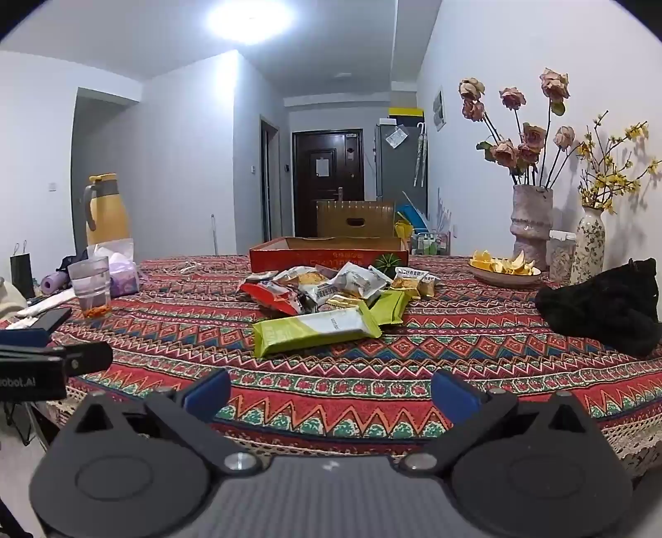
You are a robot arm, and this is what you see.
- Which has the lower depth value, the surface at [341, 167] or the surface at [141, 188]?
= surface at [141, 188]
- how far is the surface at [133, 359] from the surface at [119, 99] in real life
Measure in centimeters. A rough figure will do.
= 375
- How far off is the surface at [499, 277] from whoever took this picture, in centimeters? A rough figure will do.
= 54
